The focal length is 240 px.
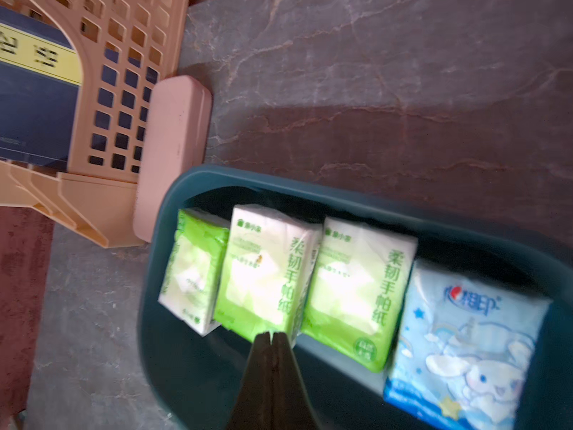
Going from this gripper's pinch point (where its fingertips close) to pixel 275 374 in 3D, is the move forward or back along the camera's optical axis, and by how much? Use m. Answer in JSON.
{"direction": "back", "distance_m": 0.020}

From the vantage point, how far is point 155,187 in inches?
9.48

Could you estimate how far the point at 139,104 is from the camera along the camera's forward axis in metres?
0.249

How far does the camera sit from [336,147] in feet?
0.617

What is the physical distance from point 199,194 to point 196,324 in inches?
3.55

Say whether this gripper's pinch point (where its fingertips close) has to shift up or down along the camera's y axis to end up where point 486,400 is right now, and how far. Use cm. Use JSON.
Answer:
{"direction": "down", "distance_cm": 3.0}

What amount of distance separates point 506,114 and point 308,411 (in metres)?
0.176

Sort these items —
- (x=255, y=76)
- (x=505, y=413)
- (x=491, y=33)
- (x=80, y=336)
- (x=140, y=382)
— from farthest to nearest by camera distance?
(x=80, y=336) > (x=140, y=382) > (x=255, y=76) > (x=491, y=33) > (x=505, y=413)

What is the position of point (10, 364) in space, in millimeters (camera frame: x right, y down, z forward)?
(-553, 280, 446)

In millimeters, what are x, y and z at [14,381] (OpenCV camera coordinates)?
(-556, 316, 456)

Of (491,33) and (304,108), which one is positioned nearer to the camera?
(491,33)

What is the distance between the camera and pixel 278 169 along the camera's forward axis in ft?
0.689

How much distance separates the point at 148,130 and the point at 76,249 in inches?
10.64

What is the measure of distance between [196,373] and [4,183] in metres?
0.399

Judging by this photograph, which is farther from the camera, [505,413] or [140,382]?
[140,382]

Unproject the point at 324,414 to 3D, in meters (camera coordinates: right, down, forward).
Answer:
(0.026, 0.133, 0.178)

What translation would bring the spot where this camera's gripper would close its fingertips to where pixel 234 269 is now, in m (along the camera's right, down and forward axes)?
(-0.026, -0.017, 0.054)

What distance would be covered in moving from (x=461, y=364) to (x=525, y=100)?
13.6 cm

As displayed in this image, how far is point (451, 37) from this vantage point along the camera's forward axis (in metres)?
0.159

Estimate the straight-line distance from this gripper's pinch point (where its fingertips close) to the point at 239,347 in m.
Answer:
0.135

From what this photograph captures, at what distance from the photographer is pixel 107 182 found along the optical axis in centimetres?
23.3

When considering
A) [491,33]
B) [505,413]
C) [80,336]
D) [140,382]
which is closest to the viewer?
[505,413]

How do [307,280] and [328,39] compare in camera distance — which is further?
[328,39]

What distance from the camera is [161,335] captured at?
19.1 cm

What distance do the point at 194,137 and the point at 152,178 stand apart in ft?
0.202

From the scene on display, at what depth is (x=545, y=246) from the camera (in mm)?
86

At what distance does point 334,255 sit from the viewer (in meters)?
0.151
